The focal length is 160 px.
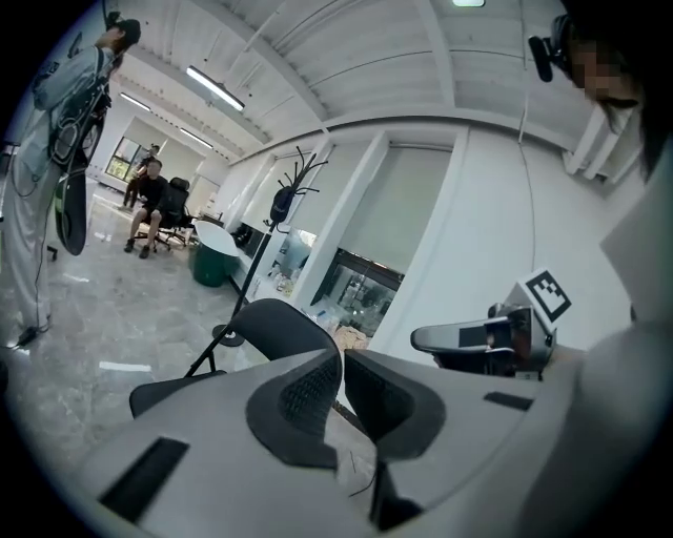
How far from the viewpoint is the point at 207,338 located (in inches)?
39.80

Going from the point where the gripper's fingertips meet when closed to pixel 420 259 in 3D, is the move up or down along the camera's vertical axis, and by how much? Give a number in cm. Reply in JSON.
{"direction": "up", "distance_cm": 12.6}

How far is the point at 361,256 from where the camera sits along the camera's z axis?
1.460 meters

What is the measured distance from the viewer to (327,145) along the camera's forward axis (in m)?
1.929

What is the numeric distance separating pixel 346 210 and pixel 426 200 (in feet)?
2.419

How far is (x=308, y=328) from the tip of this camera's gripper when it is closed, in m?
0.396

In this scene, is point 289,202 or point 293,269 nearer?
point 289,202

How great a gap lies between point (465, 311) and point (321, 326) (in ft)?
3.579

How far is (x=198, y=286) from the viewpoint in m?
1.597

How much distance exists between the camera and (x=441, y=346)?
0.128 meters

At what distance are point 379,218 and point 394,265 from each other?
1.599ft

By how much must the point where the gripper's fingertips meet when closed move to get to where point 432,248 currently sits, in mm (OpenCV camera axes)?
(606, -196, 849)

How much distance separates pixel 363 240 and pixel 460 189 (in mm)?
909

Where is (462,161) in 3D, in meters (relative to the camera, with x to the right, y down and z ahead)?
(0.988, -0.881, 0.941)

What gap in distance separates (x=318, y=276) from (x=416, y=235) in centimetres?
97.3

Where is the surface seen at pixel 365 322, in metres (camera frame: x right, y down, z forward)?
(0.240, 0.494, 1.444)

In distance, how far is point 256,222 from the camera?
101.23 inches

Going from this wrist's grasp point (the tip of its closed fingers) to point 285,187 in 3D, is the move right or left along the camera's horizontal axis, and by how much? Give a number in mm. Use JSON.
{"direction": "left", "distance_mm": 414}

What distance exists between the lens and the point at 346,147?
1.839 meters

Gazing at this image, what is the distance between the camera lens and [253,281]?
1868 mm

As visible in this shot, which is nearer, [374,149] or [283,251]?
[374,149]

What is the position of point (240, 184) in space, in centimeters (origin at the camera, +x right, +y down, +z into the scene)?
(-243.6, -209.8, 322.9)

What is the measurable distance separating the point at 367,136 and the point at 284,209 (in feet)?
4.962

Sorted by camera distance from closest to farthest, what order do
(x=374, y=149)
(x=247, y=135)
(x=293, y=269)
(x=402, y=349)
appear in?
(x=402, y=349)
(x=374, y=149)
(x=293, y=269)
(x=247, y=135)

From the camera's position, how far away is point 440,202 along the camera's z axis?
0.985 meters

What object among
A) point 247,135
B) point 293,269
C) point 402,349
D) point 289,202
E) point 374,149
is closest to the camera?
point 402,349

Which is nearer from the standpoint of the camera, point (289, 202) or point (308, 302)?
point (289, 202)
